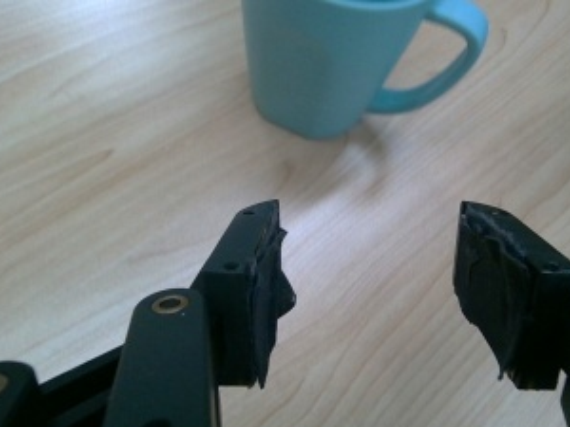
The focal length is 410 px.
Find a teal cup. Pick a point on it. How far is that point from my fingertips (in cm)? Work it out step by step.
Where the fingertips would meet: at (365, 235), depth: about 11.2 cm
Teal cup: at (327, 44), depth: about 17.6 cm
Ahead = object depth - fingertip depth = 17.6 - 11.2 = 6.4 cm
Right of the fingertips: about -1.0 cm
Down from the fingertips: about -8.0 cm
Total distance = sqrt(ahead^2 + right^2 + down^2) = sqrt(6.4^2 + (-1.0)^2 + (-8.0)^2) = 10.3 cm
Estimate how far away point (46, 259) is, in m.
0.191
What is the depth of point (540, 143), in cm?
28.1
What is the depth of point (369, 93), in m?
0.217
